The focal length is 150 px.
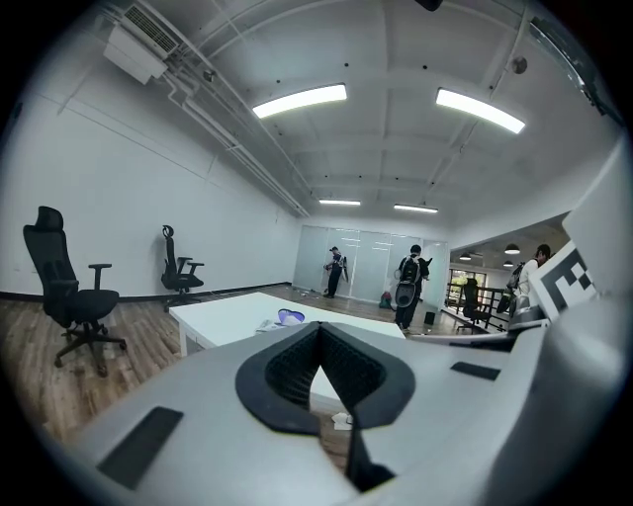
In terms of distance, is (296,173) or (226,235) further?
(296,173)

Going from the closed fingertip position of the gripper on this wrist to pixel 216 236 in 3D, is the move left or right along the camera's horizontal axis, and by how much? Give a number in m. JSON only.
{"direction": "left", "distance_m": 1.924}

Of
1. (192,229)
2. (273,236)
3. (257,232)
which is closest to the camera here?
(192,229)

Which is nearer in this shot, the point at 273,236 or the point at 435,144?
the point at 435,144

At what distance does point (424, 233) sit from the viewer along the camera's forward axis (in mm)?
4269

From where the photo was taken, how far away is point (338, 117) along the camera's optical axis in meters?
2.23

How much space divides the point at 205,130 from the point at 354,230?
15.599 ft

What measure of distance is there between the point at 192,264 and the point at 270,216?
2.64 meters

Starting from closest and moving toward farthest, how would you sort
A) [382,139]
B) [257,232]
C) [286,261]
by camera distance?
[382,139]
[257,232]
[286,261]

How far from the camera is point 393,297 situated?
427.3 centimetres

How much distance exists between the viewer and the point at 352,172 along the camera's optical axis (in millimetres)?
3917

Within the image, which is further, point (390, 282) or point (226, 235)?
point (390, 282)

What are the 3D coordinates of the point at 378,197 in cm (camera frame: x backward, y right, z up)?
(-471.6, 210.3, 187.9)

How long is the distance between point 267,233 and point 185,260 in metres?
2.25

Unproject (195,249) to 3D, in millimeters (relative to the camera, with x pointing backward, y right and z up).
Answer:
(-2151, -2082, 43)

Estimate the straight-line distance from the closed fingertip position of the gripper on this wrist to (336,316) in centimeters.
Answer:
73.5

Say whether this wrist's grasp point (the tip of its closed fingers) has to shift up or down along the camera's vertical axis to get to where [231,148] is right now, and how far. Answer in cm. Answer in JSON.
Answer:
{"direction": "up", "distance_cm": 183.3}

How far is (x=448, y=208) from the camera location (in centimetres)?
407.0

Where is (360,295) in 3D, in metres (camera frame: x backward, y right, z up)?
(-4.604, 1.413, -1.423)

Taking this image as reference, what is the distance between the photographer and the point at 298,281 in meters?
5.26

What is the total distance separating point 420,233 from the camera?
430.7 centimetres

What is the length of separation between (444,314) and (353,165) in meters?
5.04

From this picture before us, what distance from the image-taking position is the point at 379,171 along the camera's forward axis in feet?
11.38

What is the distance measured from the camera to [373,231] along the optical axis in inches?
188.11

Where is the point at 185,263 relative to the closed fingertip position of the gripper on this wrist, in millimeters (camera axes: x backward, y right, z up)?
(-1888, -2177, -135)

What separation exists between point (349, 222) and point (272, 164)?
10.055 ft

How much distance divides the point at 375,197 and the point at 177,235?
527.8 centimetres
